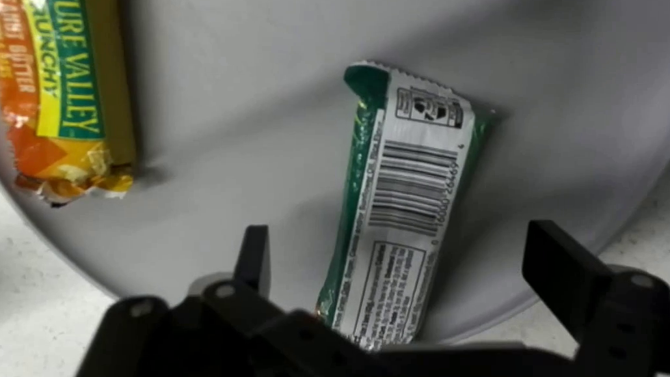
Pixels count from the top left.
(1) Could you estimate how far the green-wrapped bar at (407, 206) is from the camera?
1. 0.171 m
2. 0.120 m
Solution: 1
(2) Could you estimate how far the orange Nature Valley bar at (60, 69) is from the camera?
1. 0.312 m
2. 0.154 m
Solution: 2
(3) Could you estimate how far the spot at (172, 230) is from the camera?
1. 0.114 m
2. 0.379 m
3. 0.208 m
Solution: 3
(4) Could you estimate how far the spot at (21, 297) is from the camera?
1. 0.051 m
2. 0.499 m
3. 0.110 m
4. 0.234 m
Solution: 4
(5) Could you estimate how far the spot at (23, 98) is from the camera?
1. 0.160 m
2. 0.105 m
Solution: 1
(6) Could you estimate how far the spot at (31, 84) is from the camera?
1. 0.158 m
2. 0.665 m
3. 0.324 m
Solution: 1
